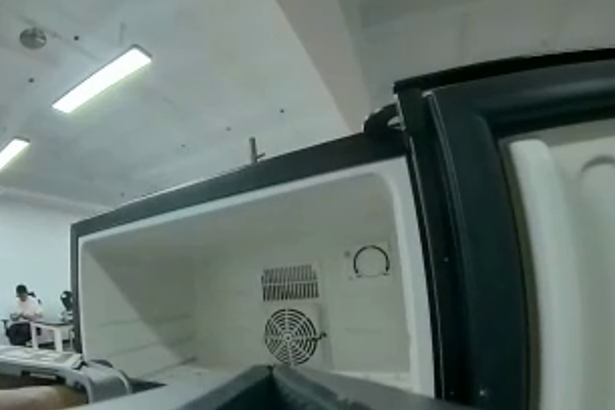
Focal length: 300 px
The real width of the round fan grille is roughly 3.0 inches.
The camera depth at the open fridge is 18.3 inches.
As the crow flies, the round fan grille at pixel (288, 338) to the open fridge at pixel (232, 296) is 4.5 inches.
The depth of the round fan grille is 15.8 inches.
